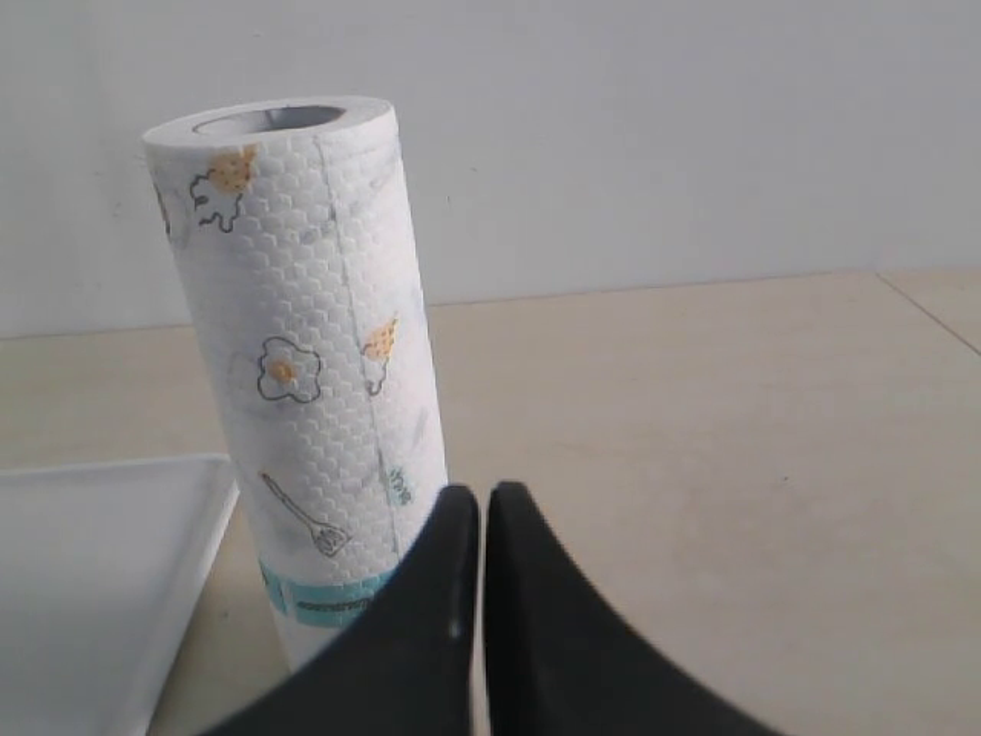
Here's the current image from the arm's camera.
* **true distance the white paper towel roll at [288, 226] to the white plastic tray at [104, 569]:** 29.2 cm
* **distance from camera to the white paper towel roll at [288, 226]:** 22.6 cm
